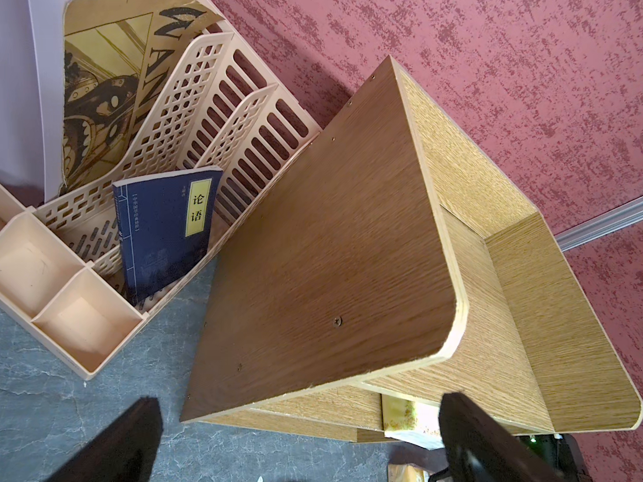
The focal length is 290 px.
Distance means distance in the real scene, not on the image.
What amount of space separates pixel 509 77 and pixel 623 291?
0.558 meters

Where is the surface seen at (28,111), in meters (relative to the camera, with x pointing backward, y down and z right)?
(-0.263, -0.117, -0.280)

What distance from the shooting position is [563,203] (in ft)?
2.410

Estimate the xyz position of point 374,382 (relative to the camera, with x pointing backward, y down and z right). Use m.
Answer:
(-0.194, 0.086, 0.034)

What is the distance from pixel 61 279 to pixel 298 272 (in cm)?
30.7

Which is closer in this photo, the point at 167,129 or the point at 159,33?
the point at 159,33

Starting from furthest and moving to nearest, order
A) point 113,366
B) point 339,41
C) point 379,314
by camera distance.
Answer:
point 339,41, point 113,366, point 379,314

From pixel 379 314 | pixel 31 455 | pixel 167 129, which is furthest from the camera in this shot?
pixel 167 129

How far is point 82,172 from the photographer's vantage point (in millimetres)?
347

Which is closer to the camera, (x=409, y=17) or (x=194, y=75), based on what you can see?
(x=194, y=75)

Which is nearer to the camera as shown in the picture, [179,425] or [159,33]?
[159,33]

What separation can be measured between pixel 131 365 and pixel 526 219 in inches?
22.91

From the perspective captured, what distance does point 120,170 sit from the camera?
0.389 meters

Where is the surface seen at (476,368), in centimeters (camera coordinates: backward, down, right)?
(-29.3, 11.5, 14.8)

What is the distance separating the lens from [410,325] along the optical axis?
0.501 feet

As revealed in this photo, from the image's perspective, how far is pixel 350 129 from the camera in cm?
28.2

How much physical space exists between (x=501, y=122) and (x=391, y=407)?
50.0cm

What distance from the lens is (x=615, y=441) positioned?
2.088 feet

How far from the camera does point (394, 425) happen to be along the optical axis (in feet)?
1.192

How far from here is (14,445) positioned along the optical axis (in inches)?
10.93

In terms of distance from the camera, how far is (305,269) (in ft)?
0.807

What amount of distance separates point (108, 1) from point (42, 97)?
9.3 cm

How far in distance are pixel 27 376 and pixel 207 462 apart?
0.234 m
